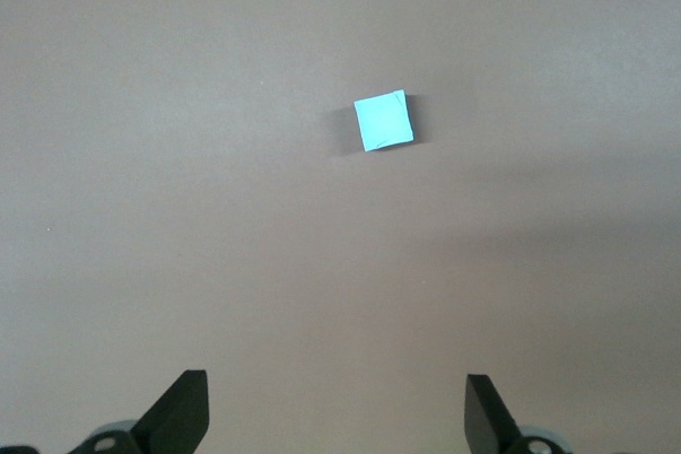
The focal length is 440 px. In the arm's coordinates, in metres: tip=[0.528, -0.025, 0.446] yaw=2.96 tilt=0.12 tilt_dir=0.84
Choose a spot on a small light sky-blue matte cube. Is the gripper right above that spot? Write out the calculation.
Small light sky-blue matte cube: at (385, 127)
Spot straight below the gripper: (377, 218)
Gap right in the image ≈ 0.014 m
Gap up in the image ≈ 0.118 m
Image right, in the arm's axes = (cos(yaw), sin(yaw)) = (cos(2.96), sin(2.96)) = (-0.984, 0.181)
Image up, in the arm's axes = (-sin(yaw), cos(yaw)) = (-0.181, -0.984)
Move = gap right × image right + gap up × image up = 0.014 × (-0.984, 0.181) + 0.118 × (-0.181, -0.984) = (-0.035, -0.114) m
New position = tip + move = (0.528, -0.025) + (-0.035, -0.114) = (0.493, -0.139) m
Distance to move = √((-0.035)² + (-0.114)²) = 0.119 m
Lined up (within 0.02 m)? 0.119 ≥ 0.02, so no
